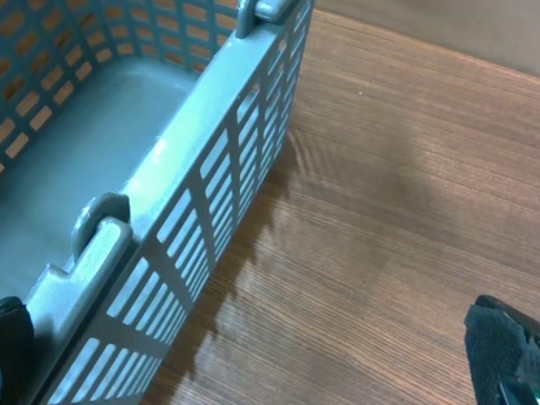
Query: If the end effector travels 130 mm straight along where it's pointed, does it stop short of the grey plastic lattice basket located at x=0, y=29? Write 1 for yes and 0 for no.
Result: 1
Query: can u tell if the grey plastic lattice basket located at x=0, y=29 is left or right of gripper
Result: Left for the grey plastic lattice basket located at x=0, y=29.
